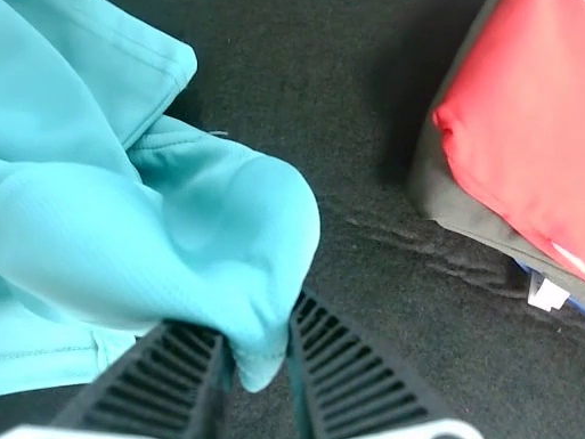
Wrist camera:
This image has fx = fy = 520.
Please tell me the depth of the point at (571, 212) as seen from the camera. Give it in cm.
23.7 centimeters
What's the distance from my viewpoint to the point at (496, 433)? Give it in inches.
11.3 inches
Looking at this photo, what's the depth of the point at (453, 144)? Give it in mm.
229 millimeters
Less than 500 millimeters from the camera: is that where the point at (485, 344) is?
yes
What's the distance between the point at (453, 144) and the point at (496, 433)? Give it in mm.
166 millimeters
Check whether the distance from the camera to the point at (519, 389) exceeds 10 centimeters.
yes
